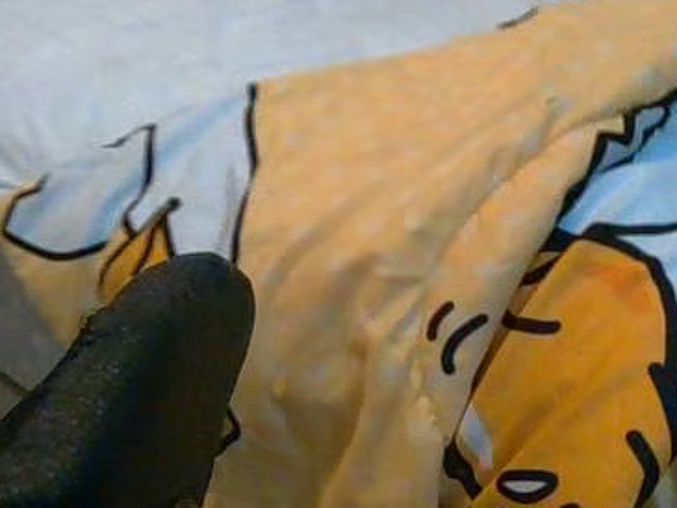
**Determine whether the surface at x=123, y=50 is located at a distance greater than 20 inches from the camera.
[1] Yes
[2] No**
1

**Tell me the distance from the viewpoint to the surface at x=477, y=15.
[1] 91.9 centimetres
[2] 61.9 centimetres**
2

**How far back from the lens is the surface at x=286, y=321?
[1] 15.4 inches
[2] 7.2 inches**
1

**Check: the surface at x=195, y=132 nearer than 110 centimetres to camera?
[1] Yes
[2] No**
1

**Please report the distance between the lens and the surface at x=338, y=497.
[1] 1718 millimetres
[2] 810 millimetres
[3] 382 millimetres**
3

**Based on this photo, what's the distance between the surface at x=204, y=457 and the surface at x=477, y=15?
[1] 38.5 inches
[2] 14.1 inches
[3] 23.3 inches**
3

